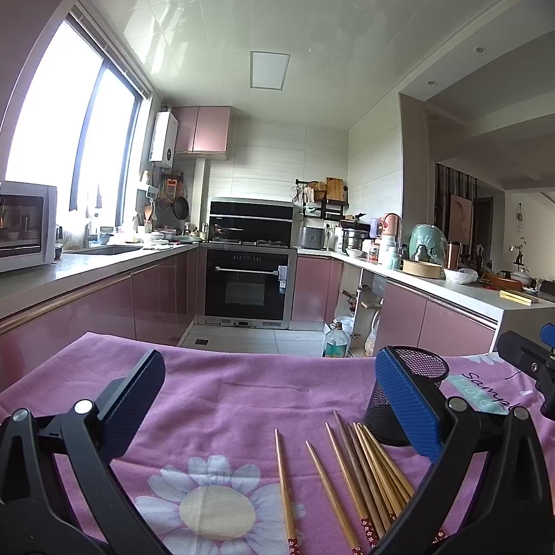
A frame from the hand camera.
What's the oven at column 249, row 282's width? Tell me briefly.
I'd say 0.78 meters.
Find the real distance, not the image one, between the oven at column 249, row 282 and the purple cloth at column 197, row 469. Tell me briefly.
Close to 2.12 meters.
What distance is the purple cloth at column 197, row 469 from the camera at? Tell me briefly.
I'd estimate 0.16 meters.
